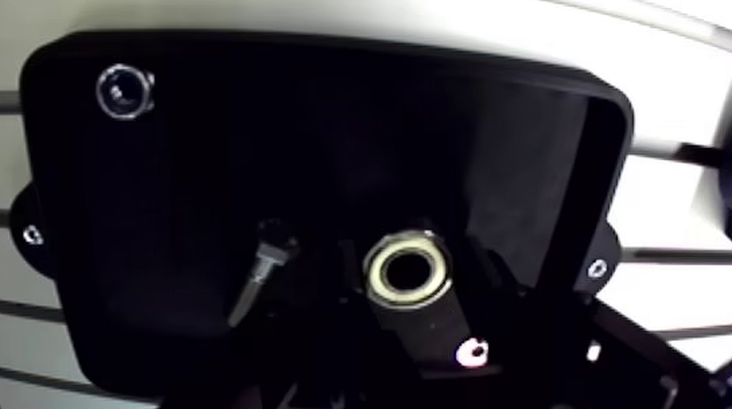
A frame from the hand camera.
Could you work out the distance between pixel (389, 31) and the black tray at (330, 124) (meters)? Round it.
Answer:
0.03 m
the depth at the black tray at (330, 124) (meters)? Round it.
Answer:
0.16 m
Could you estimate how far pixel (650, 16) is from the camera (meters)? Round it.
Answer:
0.16 m
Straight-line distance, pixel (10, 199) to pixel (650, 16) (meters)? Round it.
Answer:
0.26 m
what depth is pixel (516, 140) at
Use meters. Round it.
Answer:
0.17 m
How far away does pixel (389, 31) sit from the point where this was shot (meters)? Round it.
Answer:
0.15 m
